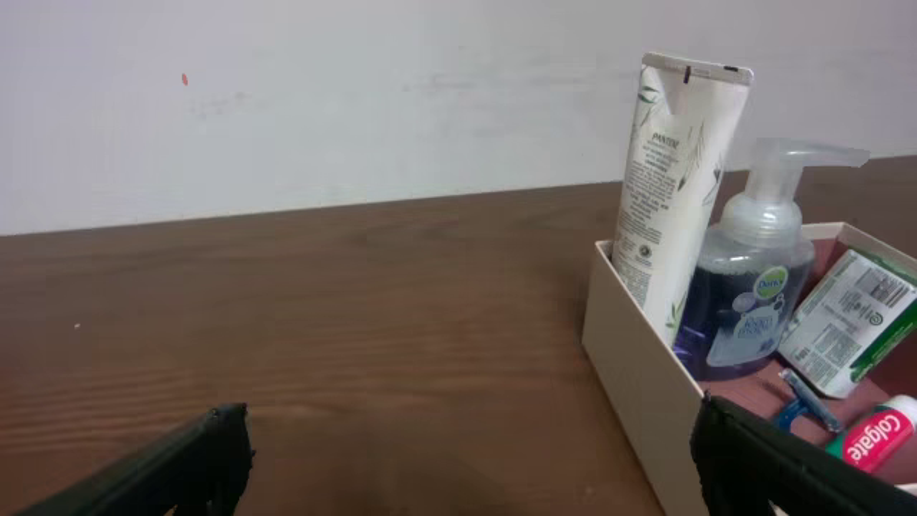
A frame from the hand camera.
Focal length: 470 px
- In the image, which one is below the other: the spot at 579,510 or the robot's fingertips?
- In the image, the spot at 579,510 is below the robot's fingertips.
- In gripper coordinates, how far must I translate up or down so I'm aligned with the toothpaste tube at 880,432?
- Go 13.3 cm down.
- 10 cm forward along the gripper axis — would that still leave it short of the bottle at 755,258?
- Yes.
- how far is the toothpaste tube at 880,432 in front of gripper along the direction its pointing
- Approximately 12.3 cm.
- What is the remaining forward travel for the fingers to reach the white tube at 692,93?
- Looks like 17.6 cm.
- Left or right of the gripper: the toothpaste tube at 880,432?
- The answer is right.
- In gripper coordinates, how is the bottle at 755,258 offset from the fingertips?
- The fingertips will meet the bottle at 755,258 after a gripper-frame move of 17.6 cm to the right, 4.9 cm down and 17.8 cm forward.
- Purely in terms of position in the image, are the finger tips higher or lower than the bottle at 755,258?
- The finger tips are lower in the image.
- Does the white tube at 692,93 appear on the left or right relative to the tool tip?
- The white tube at 692,93? right.
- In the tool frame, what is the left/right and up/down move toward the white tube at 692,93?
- It's 11.7 cm to the right and 4.4 cm up.
